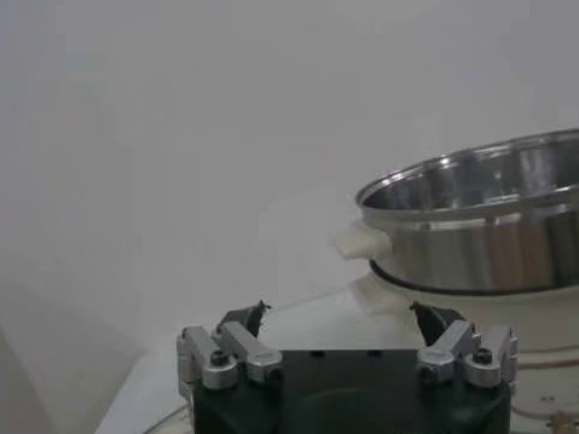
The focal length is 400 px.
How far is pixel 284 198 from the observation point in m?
0.705

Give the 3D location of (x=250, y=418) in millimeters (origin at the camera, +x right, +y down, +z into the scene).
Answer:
(-12, 64, 127)

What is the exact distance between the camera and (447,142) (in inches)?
28.07

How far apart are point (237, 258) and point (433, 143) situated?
1.350 ft

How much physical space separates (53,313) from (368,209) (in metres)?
0.613

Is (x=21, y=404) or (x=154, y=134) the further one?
(x=21, y=404)

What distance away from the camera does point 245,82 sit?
0.660m

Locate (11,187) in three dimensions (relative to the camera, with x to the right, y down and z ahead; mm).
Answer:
(-438, -46, 657)

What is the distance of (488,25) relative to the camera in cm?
68.0

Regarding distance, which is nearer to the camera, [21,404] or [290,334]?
[290,334]

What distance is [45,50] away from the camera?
62.3 centimetres

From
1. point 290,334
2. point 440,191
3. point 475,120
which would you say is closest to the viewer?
point 440,191

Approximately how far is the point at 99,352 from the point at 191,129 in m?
0.426

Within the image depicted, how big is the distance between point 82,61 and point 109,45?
0.154 feet

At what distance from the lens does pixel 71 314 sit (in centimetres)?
70.8

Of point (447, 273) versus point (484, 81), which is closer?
point (447, 273)

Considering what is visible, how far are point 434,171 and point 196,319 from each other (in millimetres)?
489

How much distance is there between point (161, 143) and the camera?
66.6 centimetres

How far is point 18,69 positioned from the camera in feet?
2.050

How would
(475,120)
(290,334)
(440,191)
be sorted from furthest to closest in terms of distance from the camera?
(475,120) → (290,334) → (440,191)

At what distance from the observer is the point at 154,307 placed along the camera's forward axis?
0.720m

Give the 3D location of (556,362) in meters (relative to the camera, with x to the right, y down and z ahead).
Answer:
(0.196, 0.106, 0.275)

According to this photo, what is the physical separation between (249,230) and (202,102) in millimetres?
228
